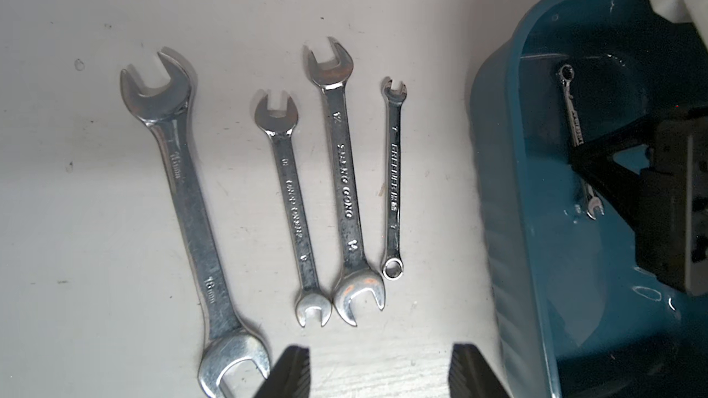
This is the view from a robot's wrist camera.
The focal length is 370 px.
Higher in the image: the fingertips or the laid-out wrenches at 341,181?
the laid-out wrenches at 341,181
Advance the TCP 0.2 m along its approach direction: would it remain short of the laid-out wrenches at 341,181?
no
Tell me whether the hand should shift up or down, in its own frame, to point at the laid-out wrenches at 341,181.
down
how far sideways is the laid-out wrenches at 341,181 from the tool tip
0.025 m to the left
